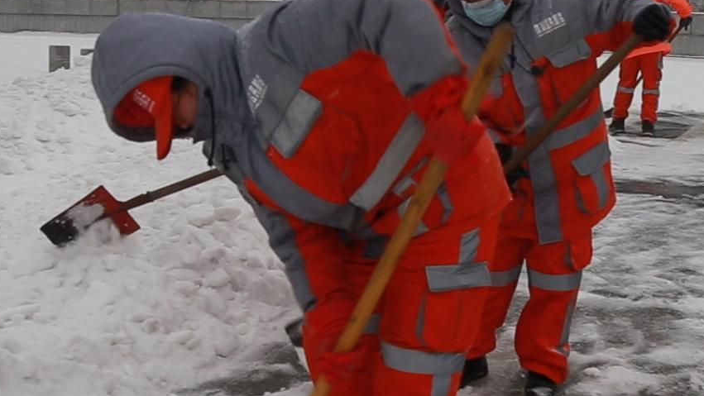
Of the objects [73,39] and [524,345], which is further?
[73,39]

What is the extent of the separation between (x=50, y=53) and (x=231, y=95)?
351 inches

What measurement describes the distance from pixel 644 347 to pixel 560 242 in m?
0.88

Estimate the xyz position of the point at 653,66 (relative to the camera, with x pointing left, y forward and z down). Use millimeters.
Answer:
(-2886, 10530, -1258)

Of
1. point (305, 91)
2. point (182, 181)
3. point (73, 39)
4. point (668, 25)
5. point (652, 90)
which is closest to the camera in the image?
point (305, 91)

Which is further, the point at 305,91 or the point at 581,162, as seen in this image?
the point at 581,162

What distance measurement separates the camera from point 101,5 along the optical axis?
24.6 metres

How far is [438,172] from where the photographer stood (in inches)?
101

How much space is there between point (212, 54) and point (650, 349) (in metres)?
2.51

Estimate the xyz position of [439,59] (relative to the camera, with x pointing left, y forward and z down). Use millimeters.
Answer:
(-193, 2437, -302)

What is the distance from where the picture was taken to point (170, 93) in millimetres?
2658

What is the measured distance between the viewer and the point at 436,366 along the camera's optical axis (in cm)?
281

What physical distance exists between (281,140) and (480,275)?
62cm

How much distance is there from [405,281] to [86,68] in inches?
316

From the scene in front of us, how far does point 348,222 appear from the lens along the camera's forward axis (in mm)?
2940

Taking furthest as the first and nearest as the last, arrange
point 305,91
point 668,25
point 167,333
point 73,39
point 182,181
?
point 73,39 > point 182,181 > point 167,333 > point 668,25 > point 305,91

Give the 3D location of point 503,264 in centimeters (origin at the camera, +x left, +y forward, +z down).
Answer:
(-56, 405, 25)

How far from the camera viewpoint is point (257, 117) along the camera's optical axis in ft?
8.89

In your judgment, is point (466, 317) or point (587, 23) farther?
point (587, 23)

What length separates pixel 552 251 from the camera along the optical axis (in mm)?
3911

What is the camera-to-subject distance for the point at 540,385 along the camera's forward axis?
3.92m

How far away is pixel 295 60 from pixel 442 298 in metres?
0.69

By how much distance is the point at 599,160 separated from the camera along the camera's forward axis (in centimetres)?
387
